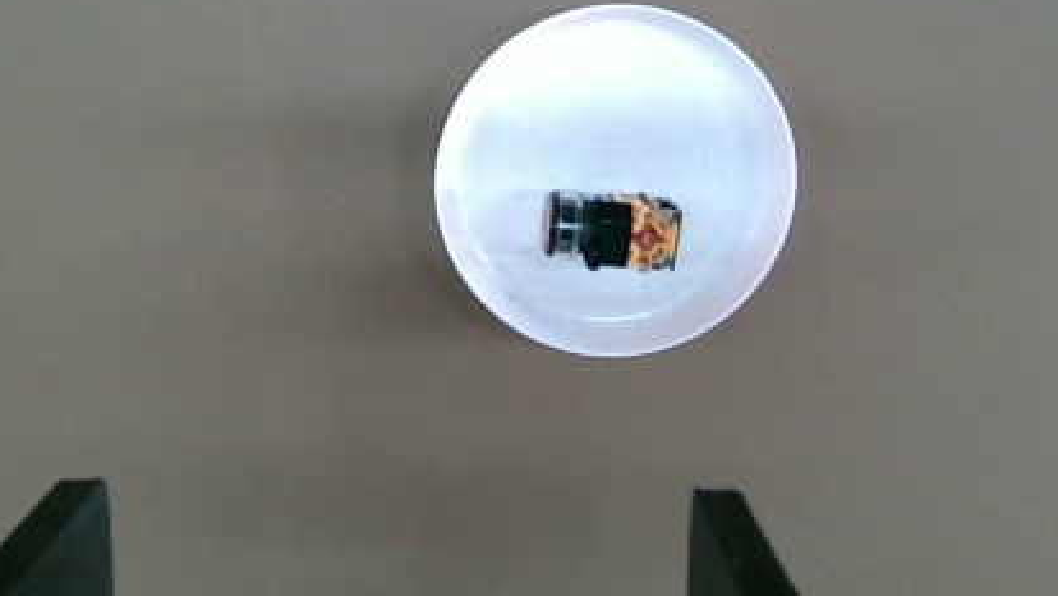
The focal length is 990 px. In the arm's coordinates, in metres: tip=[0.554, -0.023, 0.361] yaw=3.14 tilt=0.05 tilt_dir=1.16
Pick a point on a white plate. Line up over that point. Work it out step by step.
White plate: at (606, 98)
Going straight down, the gripper lands at: (461, 154)
Offset right in the image ≈ 0.075 m
Offset up in the image ≈ 0.027 m
Image right, in the arm's axes = (cos(yaw), sin(yaw)) = (cos(3.14), sin(3.14)) = (-1.000, 0.002)
Image up, in the arm's axes = (-sin(yaw), cos(yaw)) = (-0.002, -1.000)
Move = offset right · image right + offset up · image up = 0.075 · (-1.000, 0.002) + 0.027 · (-0.002, -1.000) = (-0.075, -0.027) m
Target = tip + move = (0.554, -0.023) + (-0.075, -0.027) = (0.479, -0.050) m
Length of the move = √((-0.075)² + (-0.027)²) = 0.080 m
Lined up before the move (within 0.02 m)? 0.080 ≥ 0.02, so no
